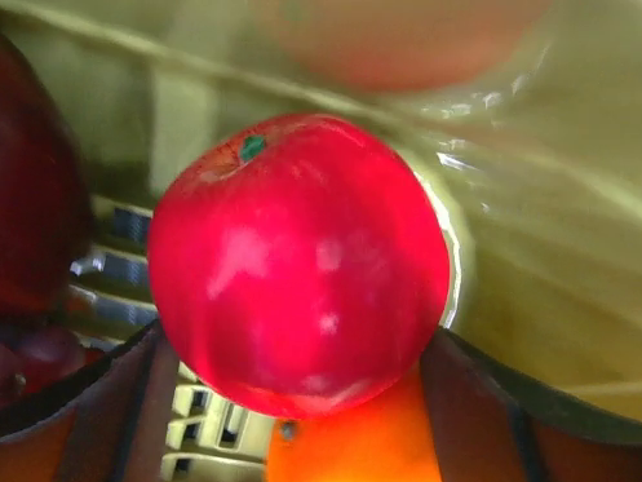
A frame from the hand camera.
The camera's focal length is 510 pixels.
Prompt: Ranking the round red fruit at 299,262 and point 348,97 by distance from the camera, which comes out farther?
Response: Point 348,97

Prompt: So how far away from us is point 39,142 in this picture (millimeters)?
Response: 114 mm

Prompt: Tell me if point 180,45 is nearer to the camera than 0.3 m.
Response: Yes

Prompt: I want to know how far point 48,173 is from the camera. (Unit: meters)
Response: 0.12 m

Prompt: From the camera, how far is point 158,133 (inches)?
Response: 7 in

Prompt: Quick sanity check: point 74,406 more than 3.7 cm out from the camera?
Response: Yes

